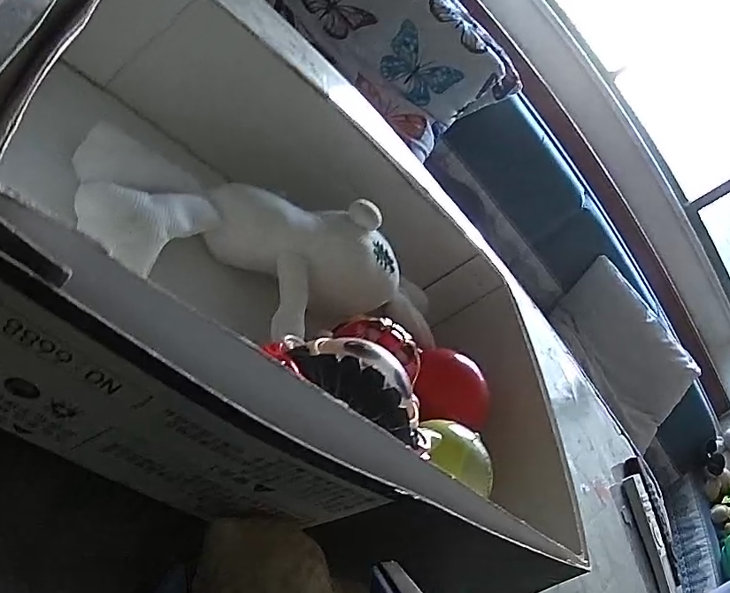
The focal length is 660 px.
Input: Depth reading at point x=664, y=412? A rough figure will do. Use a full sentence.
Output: The camera is separated from point x=664, y=412 by 2.1 metres.
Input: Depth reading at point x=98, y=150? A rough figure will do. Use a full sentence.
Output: The camera is separated from point x=98, y=150 by 0.2 metres.
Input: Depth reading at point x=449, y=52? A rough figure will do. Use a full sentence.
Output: The camera is separated from point x=449, y=52 by 1.6 metres.
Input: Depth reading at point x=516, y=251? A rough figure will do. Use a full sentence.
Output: The camera is separated from point x=516, y=251 by 2.0 metres.
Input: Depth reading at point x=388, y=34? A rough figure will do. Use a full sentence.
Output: The camera is separated from point x=388, y=34 by 1.6 metres.
